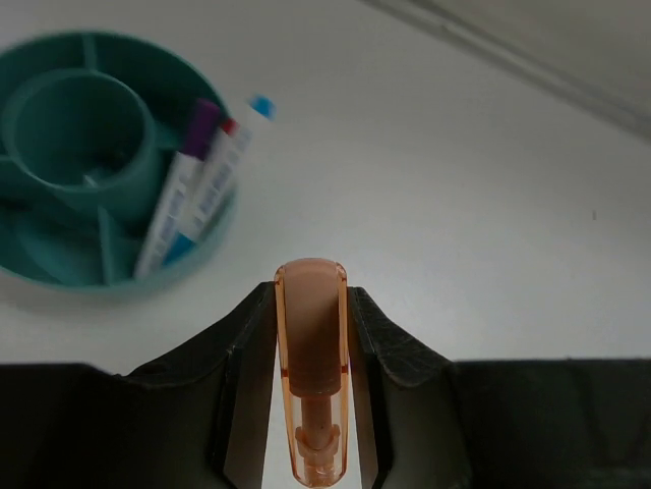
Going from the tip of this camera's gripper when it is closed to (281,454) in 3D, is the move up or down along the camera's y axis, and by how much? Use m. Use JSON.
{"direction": "down", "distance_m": 0.131}

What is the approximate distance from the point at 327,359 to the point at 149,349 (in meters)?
0.196

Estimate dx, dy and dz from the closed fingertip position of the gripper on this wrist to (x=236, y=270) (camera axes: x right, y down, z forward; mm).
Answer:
(-65, -1, 156)

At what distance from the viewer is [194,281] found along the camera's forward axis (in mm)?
296

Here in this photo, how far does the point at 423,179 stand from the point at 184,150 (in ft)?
0.725

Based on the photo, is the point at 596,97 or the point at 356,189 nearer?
the point at 356,189

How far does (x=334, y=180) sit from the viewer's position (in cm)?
34.0

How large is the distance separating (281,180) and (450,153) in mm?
163

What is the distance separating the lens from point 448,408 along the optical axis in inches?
1.30

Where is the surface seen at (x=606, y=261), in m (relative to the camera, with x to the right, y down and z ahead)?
(0.274, 0.011, 0.387)

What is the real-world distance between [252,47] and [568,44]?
333mm

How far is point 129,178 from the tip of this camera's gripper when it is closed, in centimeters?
11.7

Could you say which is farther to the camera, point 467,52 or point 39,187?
point 467,52

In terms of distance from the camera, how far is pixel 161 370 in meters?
0.073

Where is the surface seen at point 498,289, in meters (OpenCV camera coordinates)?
(0.152, 0.035, 0.353)

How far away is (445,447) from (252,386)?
0.195 feet

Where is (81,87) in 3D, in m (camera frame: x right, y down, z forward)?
(-0.125, -0.082, 0.199)

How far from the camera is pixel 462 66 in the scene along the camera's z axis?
39.8cm

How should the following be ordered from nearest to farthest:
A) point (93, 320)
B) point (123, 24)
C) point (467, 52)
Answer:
point (93, 320) < point (123, 24) < point (467, 52)

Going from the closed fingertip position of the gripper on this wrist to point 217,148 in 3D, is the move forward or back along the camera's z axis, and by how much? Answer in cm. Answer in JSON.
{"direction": "forward", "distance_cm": 6.3}

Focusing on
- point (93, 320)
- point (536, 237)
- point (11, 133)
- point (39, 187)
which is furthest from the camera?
point (536, 237)

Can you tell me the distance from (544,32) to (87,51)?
429 millimetres

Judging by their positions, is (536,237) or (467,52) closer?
(536,237)

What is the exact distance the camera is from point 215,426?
0.196 feet

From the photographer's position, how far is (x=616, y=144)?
0.424 m

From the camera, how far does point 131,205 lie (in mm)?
218

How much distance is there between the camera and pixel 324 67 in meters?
0.362
